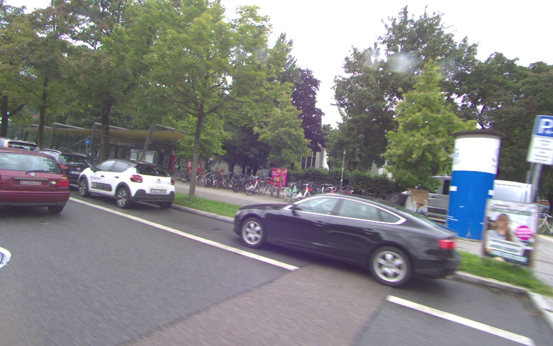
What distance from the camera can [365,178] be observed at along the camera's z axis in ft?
106

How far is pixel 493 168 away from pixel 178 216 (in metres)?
10.8

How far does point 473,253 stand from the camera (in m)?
8.16

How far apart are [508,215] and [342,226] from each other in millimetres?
3663

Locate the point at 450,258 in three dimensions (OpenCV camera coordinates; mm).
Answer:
(2667, 1158, 4401)

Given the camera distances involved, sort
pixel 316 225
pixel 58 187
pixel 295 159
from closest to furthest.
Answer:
1. pixel 316 225
2. pixel 58 187
3. pixel 295 159

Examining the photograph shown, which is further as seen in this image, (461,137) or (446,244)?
(461,137)

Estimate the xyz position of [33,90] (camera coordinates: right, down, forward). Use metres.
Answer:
(-16.30, -5.78, 19.00)

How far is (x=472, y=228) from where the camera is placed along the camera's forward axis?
1005 cm

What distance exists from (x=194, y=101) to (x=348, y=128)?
1569 cm

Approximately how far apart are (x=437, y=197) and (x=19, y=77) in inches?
959

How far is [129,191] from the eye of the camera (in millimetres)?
8617

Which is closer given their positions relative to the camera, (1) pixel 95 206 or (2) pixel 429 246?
(2) pixel 429 246

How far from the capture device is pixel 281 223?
576 cm

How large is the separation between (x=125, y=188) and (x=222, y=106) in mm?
4210

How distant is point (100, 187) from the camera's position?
9412 millimetres

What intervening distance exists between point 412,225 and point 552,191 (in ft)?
84.0

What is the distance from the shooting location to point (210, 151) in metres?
21.7

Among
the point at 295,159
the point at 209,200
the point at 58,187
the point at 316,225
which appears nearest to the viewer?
the point at 316,225

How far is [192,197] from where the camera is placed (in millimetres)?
11037

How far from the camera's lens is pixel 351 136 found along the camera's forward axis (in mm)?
24896

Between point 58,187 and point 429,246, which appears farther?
point 58,187

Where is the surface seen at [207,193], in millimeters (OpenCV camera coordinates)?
(-3801, 654, 15311)
